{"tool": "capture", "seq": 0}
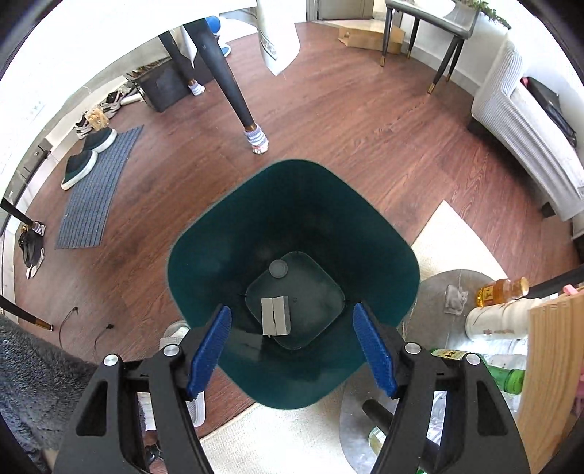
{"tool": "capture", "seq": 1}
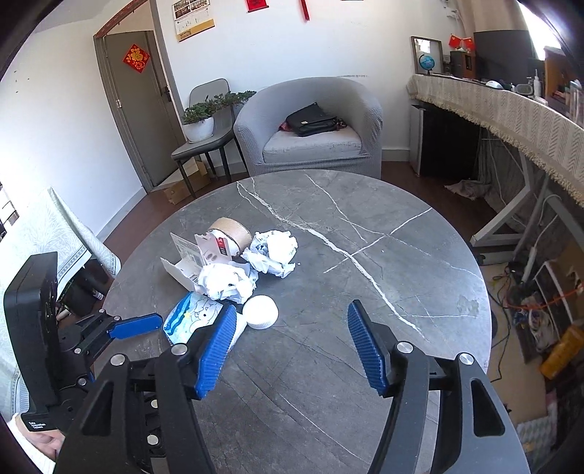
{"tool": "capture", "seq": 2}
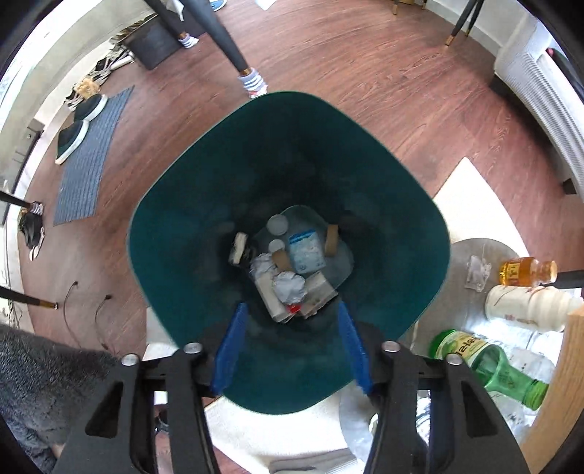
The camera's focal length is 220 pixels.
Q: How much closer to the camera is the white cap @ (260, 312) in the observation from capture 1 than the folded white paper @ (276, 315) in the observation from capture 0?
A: 236 mm.
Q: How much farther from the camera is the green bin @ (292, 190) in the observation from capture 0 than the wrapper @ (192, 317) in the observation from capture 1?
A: 110 mm.
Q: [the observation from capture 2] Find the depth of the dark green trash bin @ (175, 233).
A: Approx. 228 mm.
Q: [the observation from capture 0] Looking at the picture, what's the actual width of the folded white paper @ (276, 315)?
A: Approx. 57 mm.
